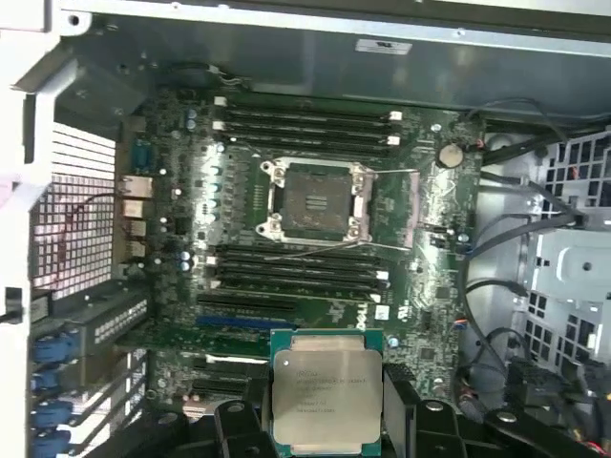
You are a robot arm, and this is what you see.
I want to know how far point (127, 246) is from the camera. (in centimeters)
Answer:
Approx. 32.7 cm
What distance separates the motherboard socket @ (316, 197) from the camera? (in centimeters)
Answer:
Approx. 33.6 cm
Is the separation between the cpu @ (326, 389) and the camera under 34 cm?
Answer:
Yes
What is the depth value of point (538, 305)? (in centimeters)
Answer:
Approx. 33.9 cm
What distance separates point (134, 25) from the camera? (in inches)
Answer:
Approx. 7.8 in
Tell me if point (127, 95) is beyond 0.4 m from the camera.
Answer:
No
